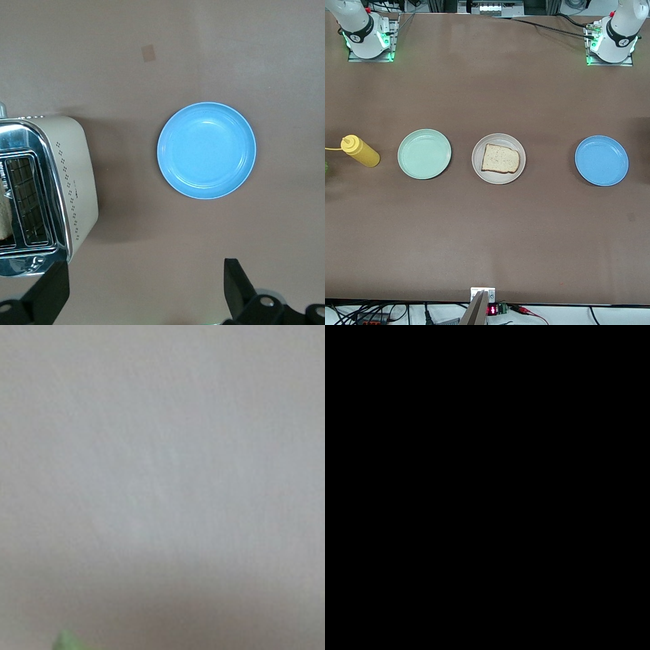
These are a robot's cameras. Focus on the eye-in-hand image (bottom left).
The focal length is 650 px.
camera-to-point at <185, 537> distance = 27 centimetres
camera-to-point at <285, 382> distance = 27 centimetres
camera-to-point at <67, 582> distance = 27 centimetres
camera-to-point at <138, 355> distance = 28 centimetres
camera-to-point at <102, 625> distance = 27 centimetres
